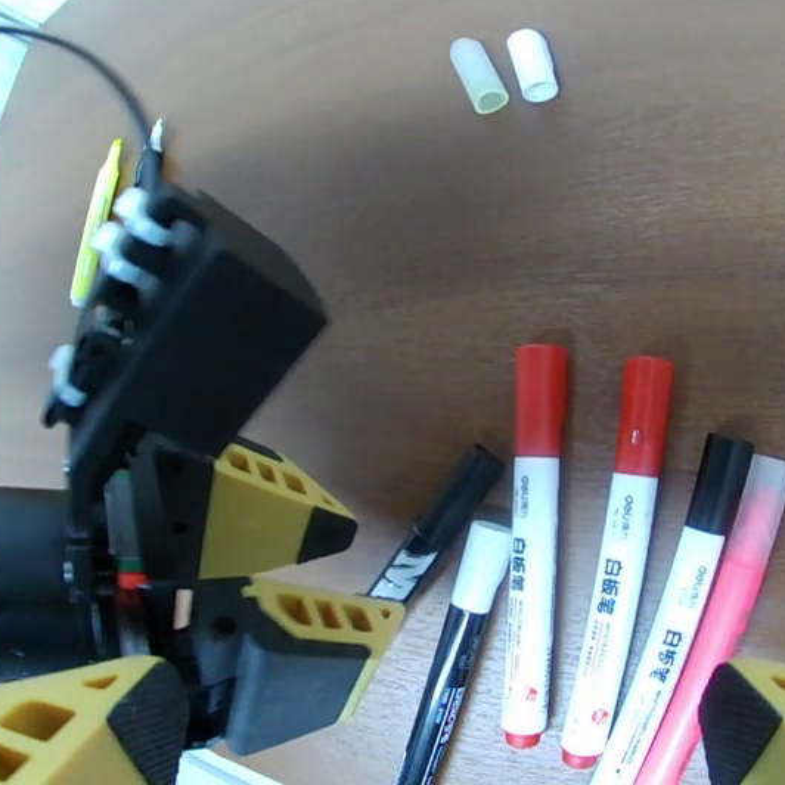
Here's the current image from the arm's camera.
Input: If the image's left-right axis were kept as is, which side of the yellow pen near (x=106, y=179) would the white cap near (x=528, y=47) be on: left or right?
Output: right
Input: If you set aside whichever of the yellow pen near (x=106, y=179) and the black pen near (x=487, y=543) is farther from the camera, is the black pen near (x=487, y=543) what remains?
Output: yes
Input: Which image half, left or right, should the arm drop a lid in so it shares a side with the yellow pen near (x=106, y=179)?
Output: left
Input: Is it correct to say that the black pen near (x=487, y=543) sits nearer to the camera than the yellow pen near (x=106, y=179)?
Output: yes
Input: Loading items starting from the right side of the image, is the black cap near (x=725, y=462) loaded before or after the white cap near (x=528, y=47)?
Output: before
